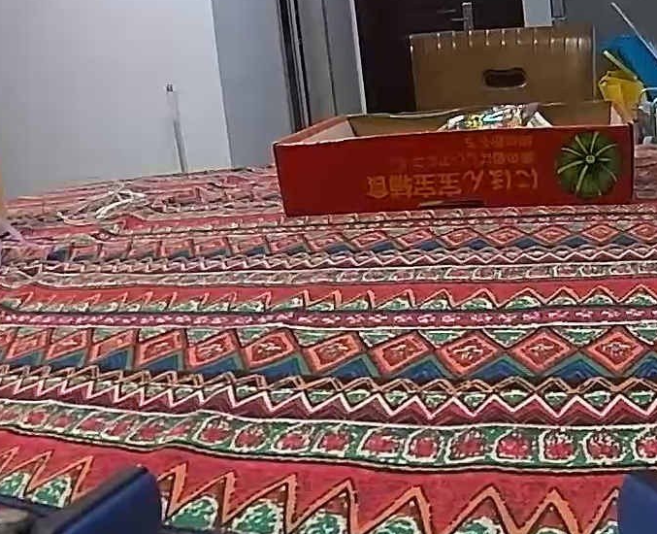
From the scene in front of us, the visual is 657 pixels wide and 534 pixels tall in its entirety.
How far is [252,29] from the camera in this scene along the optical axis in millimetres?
3448

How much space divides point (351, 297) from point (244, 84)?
3033 mm

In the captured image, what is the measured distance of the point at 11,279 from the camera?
0.601 meters

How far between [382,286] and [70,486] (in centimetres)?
24.7

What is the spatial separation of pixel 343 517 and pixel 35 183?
11.969ft

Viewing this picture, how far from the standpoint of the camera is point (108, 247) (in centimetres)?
67.2

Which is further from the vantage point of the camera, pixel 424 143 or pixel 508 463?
pixel 424 143

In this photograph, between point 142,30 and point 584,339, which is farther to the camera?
point 142,30

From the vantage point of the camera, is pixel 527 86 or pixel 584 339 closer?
pixel 584 339

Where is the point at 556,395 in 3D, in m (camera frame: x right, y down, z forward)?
(0.096, 0.054, 0.292)

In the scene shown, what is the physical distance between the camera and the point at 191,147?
3210 mm

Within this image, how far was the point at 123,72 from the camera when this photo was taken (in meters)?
3.184

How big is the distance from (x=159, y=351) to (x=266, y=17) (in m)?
3.470

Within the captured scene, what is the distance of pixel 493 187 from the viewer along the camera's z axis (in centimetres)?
61.4

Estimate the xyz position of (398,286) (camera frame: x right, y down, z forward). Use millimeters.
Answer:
(44, 13, 454)

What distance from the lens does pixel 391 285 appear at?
45.6 cm

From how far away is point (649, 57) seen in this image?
250.0cm

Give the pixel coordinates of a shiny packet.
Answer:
(493, 117)
